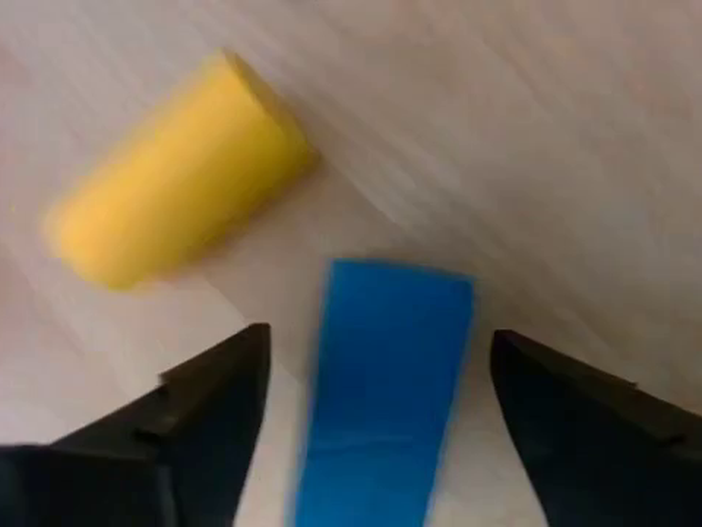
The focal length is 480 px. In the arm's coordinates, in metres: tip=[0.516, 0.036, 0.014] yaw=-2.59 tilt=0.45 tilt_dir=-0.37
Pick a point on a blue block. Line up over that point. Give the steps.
Blue block: pixel (386, 382)
Where the gripper would land: (389, 350)
Offset right in the image ≈ 0.003 m
Offset up in the image ≈ -0.003 m
Image right, in the arm's axes = (cos(yaw), sin(yaw)) = (cos(-2.59), sin(-2.59)) = (-0.852, -0.524)
Image up, in the arm's axes = (-sin(yaw), cos(yaw)) = (0.524, -0.852)
Move = offset right · image right + offset up · image up = 0.003 · (-0.852, -0.524) + (-0.003) · (0.524, -0.852) = (-0.004, 0.001) m
New position = tip + move = (0.516, 0.036) + (-0.004, 0.001) = (0.512, 0.037) m
Distance to move = √((-0.004)² + 0.001²) = 0.004 m
Lined up already (within 0.02 m)? 0.004 < 0.02, so yes
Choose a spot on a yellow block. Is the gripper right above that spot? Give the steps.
Yellow block: pixel (174, 176)
Where the gripper would land: (389, 350)
Offset right in the image ≈ -0.045 m
Offset up in the image ≈ 0.041 m
Image right, in the arm's axes = (cos(yaw), sin(yaw)) = (cos(-2.59), sin(-2.59)) = (-0.852, -0.524)
Image up, in the arm's axes = (-sin(yaw), cos(yaw)) = (0.524, -0.852)
Move = offset right · image right + offset up · image up = -0.045 · (-0.852, -0.524) + 0.041 · (0.524, -0.852) = (0.060, -0.011) m
New position = tip + move = (0.516, 0.036) + (0.060, -0.011) = (0.576, 0.025) m
Distance to move = √(0.060² + (-0.011)²) = 0.061 m
Lined up (within 0.02 m)? 0.061 ≥ 0.02, so no
